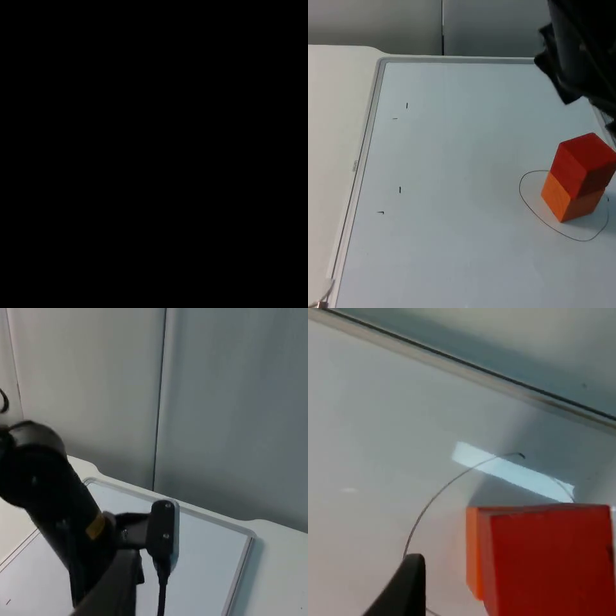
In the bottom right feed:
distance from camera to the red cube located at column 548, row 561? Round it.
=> About 17 cm
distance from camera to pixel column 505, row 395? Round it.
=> About 27 cm
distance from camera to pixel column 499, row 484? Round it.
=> About 26 cm
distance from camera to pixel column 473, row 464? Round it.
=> About 26 cm
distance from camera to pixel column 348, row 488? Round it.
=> About 26 cm
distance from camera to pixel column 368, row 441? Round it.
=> About 26 cm
